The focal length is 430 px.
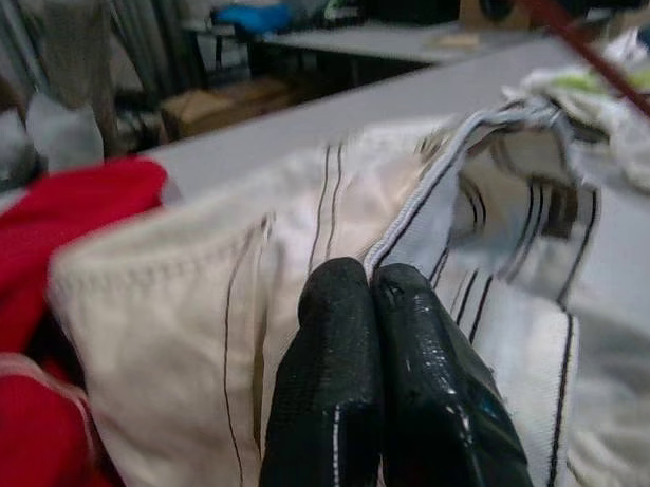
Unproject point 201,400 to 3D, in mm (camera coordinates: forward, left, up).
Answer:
(128, 37, -47)

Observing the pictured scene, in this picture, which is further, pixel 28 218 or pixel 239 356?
pixel 28 218

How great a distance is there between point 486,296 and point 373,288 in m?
0.074

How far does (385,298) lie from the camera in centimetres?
7.9

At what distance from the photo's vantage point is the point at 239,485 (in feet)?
0.405

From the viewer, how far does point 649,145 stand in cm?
36.8

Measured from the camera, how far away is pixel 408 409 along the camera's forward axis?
0.193 feet

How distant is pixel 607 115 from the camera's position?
459 mm

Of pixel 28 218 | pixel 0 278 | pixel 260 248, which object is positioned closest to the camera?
pixel 260 248

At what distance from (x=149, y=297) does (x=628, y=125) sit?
1.477 ft

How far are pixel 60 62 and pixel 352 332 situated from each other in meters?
1.433

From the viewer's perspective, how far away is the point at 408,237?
4.40 inches

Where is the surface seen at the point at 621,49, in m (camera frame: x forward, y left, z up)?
(0.591, -0.420, 0.275)

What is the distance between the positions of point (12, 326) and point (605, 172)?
19.26 inches

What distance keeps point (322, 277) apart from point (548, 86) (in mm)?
626

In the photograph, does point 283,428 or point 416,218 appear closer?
point 283,428

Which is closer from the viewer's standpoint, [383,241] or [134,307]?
[383,241]

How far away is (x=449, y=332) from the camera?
6.9 centimetres

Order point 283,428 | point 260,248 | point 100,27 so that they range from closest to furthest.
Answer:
point 283,428 < point 260,248 < point 100,27

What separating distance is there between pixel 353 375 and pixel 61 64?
1433 mm

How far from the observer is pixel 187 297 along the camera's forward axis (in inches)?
5.72

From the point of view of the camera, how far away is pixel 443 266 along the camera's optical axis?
0.504 ft

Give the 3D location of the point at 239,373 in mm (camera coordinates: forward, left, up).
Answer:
(125, 25, -38)
